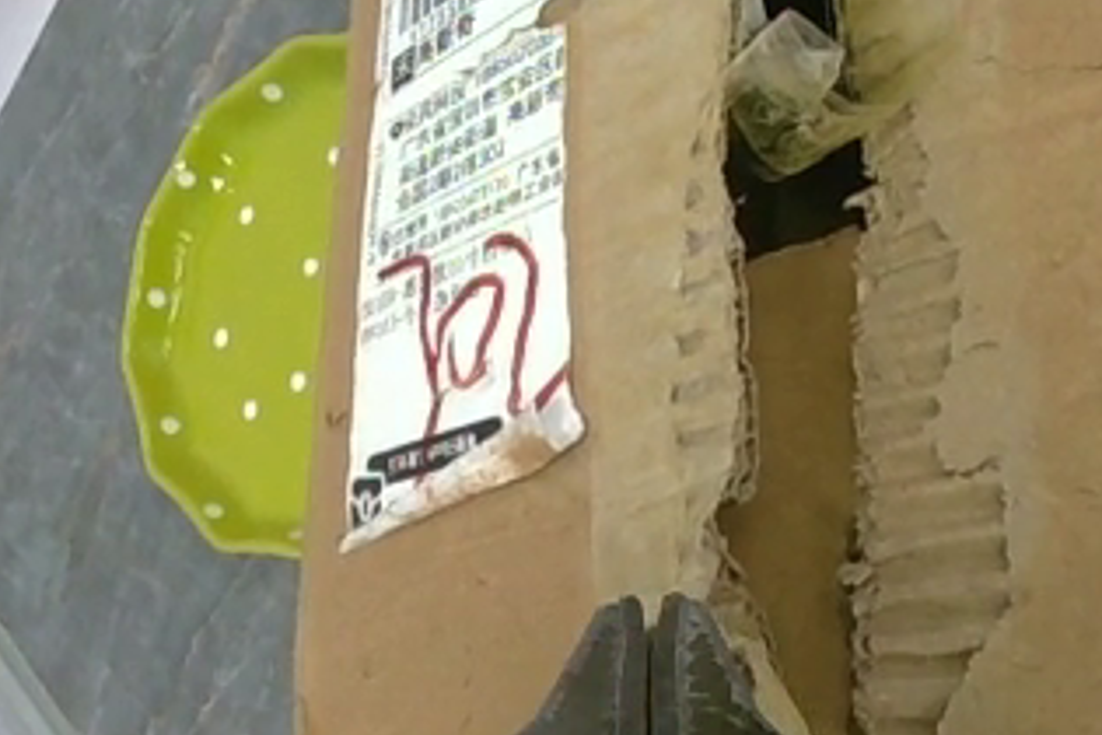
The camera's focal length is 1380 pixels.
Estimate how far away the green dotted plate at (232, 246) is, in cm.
52.9
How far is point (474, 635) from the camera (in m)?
0.188
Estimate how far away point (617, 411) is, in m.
0.179
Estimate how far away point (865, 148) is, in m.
0.189
